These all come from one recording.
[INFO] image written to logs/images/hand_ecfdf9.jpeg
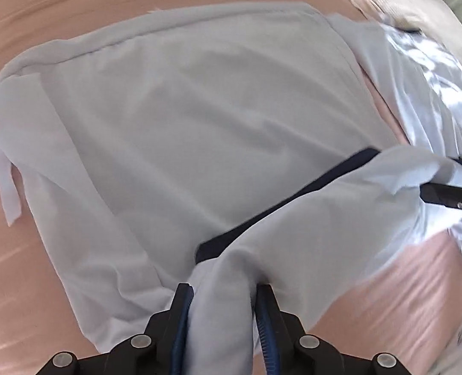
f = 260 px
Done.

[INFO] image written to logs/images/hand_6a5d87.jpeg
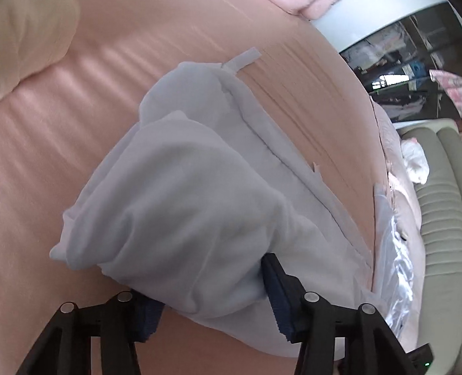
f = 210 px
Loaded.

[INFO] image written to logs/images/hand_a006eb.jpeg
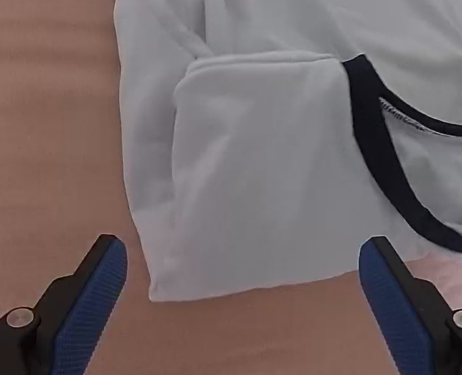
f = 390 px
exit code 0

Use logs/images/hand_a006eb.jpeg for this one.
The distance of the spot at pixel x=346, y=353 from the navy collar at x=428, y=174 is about 11 cm.
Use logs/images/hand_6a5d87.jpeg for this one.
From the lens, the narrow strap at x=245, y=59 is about 21 cm away.
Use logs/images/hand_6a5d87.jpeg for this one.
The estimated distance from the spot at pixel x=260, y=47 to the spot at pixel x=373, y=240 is 35 cm.
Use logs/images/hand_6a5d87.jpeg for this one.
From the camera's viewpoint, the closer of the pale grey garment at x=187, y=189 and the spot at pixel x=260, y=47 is the pale grey garment at x=187, y=189.
